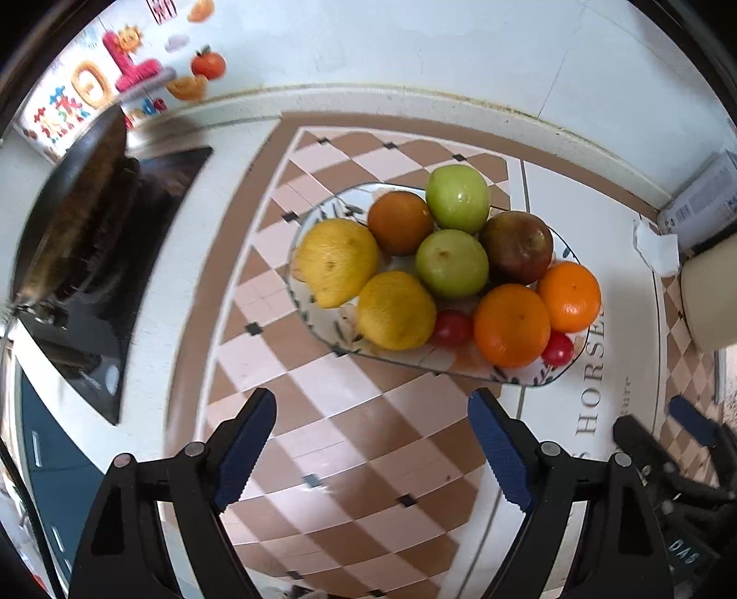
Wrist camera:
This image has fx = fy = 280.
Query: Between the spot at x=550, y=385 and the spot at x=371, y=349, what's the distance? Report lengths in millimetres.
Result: Approx. 170 millimetres
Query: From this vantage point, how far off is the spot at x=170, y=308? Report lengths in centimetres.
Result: Approx. 25 centimetres
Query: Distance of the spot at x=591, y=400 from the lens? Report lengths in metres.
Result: Approx. 0.21 metres
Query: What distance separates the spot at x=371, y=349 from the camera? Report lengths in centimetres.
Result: Approx. 21 centimetres
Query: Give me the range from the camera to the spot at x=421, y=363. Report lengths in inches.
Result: Approx. 8 inches
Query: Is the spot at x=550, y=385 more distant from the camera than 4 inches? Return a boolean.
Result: True
